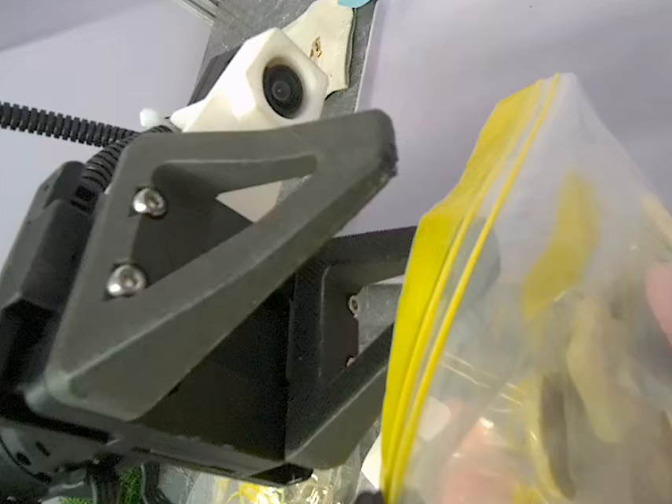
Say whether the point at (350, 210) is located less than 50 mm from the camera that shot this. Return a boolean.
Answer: False
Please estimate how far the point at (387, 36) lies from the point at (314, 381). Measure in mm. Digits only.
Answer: 370
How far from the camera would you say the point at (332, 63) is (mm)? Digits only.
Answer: 496
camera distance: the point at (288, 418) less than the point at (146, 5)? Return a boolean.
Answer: True
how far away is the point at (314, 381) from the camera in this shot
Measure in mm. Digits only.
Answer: 149
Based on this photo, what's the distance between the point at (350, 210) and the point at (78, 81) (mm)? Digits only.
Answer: 746
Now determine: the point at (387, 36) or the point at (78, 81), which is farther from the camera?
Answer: point at (78, 81)
